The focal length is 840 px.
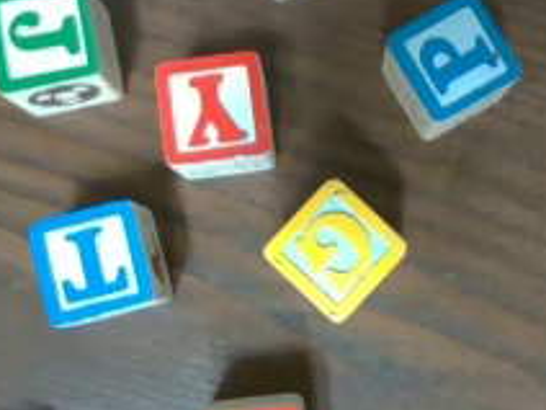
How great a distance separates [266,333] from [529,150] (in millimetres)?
102

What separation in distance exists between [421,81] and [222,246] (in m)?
0.081

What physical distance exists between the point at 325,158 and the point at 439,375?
3.04 inches

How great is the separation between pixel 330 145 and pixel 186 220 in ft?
0.169

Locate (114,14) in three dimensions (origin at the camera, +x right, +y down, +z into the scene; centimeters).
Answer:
(-5.0, -6.1, 27.7)

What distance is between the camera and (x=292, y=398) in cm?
24.8

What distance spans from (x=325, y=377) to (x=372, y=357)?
16 millimetres

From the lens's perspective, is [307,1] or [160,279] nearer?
[160,279]

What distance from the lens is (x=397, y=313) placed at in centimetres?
26.1

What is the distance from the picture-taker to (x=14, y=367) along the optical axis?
267 mm

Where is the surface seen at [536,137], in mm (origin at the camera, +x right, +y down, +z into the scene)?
(85, -22, 264)

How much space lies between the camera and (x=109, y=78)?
256mm

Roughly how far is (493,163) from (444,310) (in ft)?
0.162

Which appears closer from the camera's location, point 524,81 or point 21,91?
point 21,91

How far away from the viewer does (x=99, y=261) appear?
0.238 meters

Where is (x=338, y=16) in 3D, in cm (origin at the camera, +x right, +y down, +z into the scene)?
(2.2, -6.1, 27.2)

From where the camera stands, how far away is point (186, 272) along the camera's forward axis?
26.7cm

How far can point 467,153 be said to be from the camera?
0.869 feet

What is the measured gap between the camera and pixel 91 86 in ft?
0.833

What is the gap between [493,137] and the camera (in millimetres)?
265

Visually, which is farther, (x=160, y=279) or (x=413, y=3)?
(x=413, y=3)
